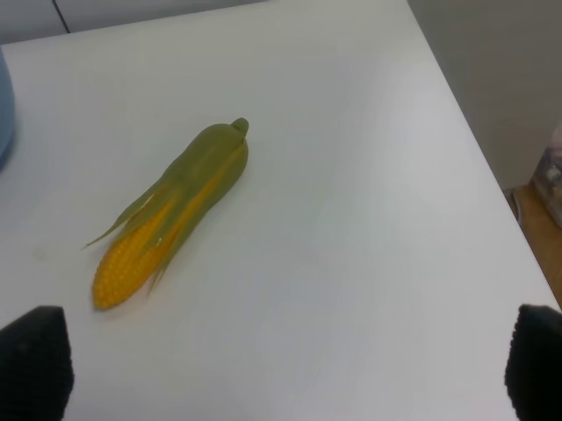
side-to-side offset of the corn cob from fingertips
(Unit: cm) Left by 8.6 cm
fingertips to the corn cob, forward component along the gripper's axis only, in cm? 27.5 cm
